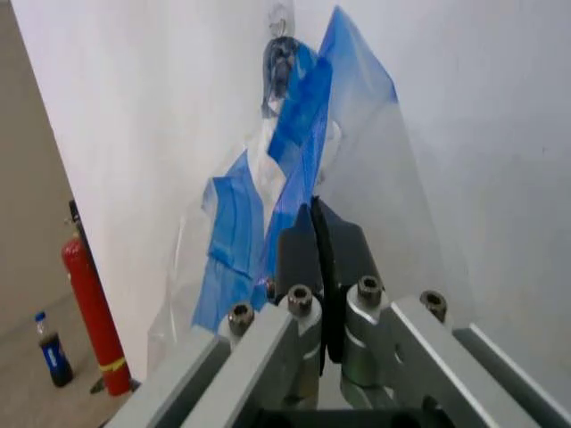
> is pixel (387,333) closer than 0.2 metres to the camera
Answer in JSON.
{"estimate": true}
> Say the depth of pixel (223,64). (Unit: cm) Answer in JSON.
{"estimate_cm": 44.7}
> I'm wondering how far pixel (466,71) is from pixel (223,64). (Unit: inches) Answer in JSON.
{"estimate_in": 12.8}
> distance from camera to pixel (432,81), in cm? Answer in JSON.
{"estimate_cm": 30.7}
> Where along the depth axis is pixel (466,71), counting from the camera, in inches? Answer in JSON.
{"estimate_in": 11.4}
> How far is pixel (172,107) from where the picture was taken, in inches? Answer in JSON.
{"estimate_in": 21.0}
